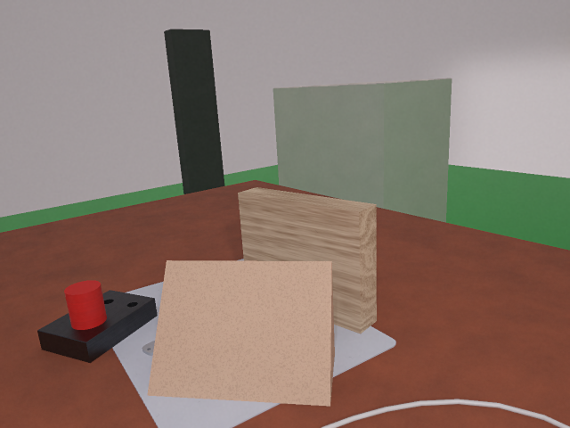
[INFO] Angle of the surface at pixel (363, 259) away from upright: 0°
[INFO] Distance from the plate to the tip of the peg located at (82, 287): 4.0cm
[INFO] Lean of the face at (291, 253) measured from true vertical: 0°
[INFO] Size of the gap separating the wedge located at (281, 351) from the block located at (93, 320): 6.8cm
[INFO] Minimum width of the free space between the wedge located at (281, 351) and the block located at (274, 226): 4.6cm
